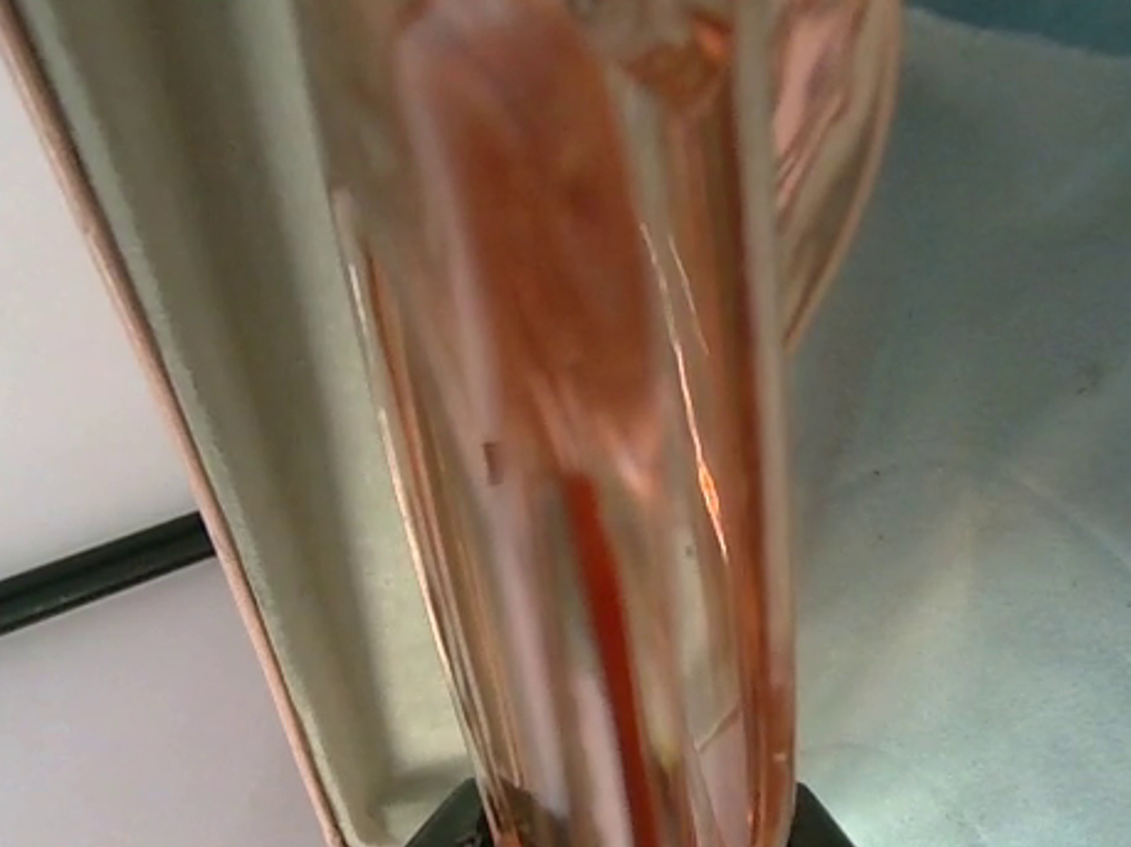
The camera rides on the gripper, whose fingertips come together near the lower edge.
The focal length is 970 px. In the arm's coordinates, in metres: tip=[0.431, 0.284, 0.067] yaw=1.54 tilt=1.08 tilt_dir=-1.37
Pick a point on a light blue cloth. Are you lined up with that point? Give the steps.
Light blue cloth: at (1102, 428)
Spot straight below the gripper: (1013, 631)
Gap right in the image ~ -0.001 m
Gap up in the image ~ 0.028 m
Image right, in the arm's axes = (cos(yaw), sin(yaw)) = (cos(1.54), sin(1.54)) = (0.031, 1.000)
Image up, in the arm's axes = (-sin(yaw), cos(yaw)) = (-1.000, 0.031)
Move = gap right * image right + gap up * image up = -0.001 * (0.031, 1.000) + 0.028 * (-1.000, 0.031) = (-0.028, 0.000) m
New position = tip + move = (0.431, 0.284) + (-0.028, 0.000) = (0.403, 0.284) m
Distance to move = sqrt((-0.028)**2 + 0.000**2) = 0.028 m
Lined up (within 0.02 m)? 0.028 >= 0.02, so no
